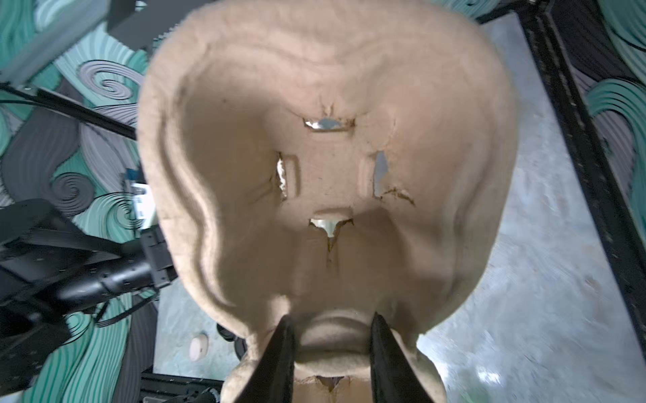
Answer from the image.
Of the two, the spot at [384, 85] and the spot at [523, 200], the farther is the spot at [523, 200].
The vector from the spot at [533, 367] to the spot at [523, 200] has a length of 10 inches.
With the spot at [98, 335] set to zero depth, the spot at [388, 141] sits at -22 inches.
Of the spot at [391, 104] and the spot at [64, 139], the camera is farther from the spot at [64, 139].
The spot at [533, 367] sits 15 inches from the camera.
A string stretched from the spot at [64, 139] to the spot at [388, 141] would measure 39 inches.
